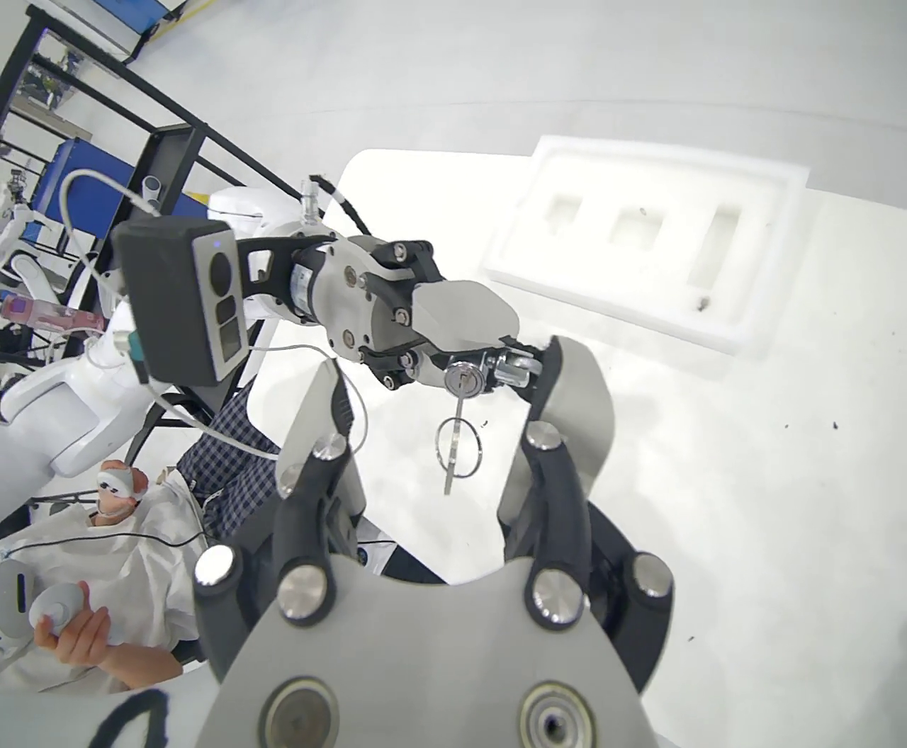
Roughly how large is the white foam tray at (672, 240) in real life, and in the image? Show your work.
Actual span ~ 30.2 cm
Opposite edges: (526, 185), (778, 264)
Apparent span = sqrt((778 - 526)**2 + (264 - 185)**2) = 264 px
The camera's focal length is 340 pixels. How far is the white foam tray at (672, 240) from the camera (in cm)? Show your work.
Depth = focal length * actual span / apparent span = 340 * 30.2 / 264 = 38.9 cm
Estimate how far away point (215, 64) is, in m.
2.582
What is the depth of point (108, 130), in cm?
314.2
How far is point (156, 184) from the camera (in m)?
0.823
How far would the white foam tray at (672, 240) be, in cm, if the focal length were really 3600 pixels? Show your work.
Depth = focal length * actual span / apparent span = 3600 * 30.2 / 264 = 411.8 cm
